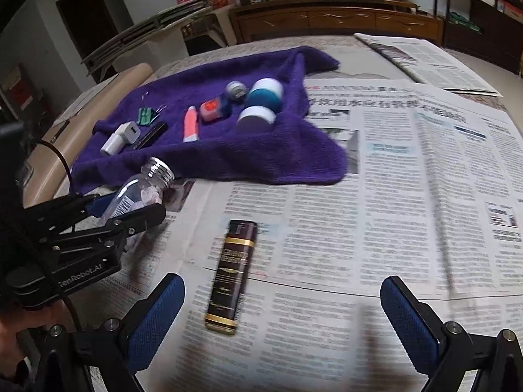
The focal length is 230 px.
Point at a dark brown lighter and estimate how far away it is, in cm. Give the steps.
Pixel: (230, 273)
Edges: (215, 272), (247, 279)
Size in pixels = sqrt((247 - 215)**2 + (279 - 272)**2) = 33 px
True size ~ 2.2 cm
Depth = focal length * true size / size in pixels = 230 * 2.2 / 33 = 15.3 cm
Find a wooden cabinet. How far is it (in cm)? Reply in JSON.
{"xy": [334, 22], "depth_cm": 141.0}
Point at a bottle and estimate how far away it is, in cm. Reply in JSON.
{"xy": [143, 191], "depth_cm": 16.9}
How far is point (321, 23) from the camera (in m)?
1.443
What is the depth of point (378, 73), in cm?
28.0
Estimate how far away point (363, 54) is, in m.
0.327
